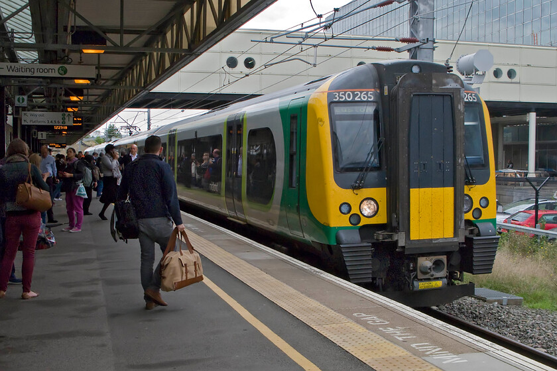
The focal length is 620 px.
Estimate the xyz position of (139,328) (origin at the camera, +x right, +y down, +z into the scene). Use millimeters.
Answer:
(-1249, 1285, 5566)

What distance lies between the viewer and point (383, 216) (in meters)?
7.94

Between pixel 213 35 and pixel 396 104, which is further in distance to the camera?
pixel 213 35

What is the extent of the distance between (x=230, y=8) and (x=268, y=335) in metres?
6.17

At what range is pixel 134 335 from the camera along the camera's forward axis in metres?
5.35

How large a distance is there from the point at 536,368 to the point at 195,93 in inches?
1094

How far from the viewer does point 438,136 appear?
7.88 meters

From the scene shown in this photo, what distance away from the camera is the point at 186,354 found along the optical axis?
4.87 meters

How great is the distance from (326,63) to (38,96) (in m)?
14.5

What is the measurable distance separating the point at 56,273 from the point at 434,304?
4.88 m

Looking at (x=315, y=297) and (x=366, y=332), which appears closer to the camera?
(x=366, y=332)

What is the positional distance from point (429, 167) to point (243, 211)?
4803 millimetres

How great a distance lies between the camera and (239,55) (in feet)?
101

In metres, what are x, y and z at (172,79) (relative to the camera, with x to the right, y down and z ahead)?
(-5.17, -5.17, 30.06)

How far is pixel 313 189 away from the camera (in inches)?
322

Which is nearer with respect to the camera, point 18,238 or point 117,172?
point 18,238

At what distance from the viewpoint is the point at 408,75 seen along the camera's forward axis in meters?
7.73

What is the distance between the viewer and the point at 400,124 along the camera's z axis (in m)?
7.68

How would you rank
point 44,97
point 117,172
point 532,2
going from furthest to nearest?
point 532,2, point 44,97, point 117,172

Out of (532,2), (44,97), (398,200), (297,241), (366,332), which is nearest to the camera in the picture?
(366,332)

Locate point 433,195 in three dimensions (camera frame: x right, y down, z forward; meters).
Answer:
(1.97, 0.12, 7.84)

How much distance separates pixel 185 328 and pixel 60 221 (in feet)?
31.4

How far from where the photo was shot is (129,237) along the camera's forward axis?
6.14 meters
